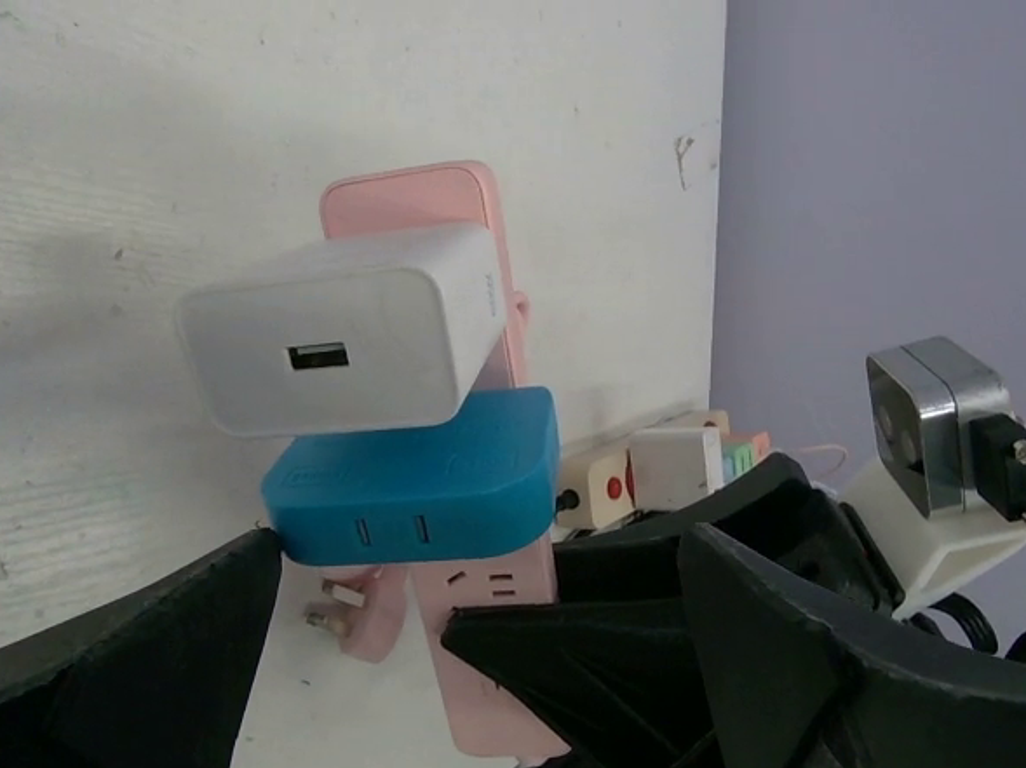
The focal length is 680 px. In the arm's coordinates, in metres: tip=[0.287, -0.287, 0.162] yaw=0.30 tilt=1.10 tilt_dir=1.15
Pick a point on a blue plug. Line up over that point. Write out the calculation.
Blue plug: pixel (411, 479)
Where the gripper would land: (146, 463)
Error right in the picture ≈ -0.013 m (measured in the arm's xy plane; from this camera angle, the point appears right of the landing spot)
Error up in the picture ≈ 0.013 m (measured in the arm's xy plane; from this camera angle, the point appears below the landing spot)
Picture right, in the arm's axes = (cos(yaw), sin(yaw)) = (cos(0.30), sin(0.30)) = (0.955, 0.296)
Picture up, in the arm's axes = (-sin(yaw), cos(yaw)) = (-0.296, 0.955)
Move = error right × picture right + error up × picture up = -0.013 × (0.955, 0.296) + 0.013 × (-0.296, 0.955) = (-0.016, 0.009) m
New position = tip + move = (0.287, -0.287) + (-0.016, 0.009) = (0.271, -0.278) m
Length of the move = √((-0.016)² + 0.009²) = 0.018 m
Lined up already (within 0.02 m)? 0.018 < 0.02, so yes
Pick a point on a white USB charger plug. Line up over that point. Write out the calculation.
White USB charger plug: pixel (352, 331)
Where the gripper would land: (146, 463)
Error right in the picture ≈ -0.032 m (measured in the arm's xy plane; from this camera angle, the point appears right of the landing spot)
Error up in the picture ≈ 0.043 m
Picture right, in the arm's axes = (cos(yaw), sin(yaw)) = (cos(0.30), sin(0.30)) = (0.955, 0.296)
Picture up, in the arm's axes = (-sin(yaw), cos(yaw)) = (-0.296, 0.955)
Move = error right × picture right + error up × picture up = -0.032 × (0.955, 0.296) + 0.043 × (-0.296, 0.955) = (-0.043, 0.032) m
New position = tip + move = (0.287, -0.287) + (-0.043, 0.032) = (0.244, -0.255) m
Length of the move = √((-0.043)² + 0.032²) = 0.054 m
Lined up already (within 0.02 m)? 0.054 ≥ 0.02, so no
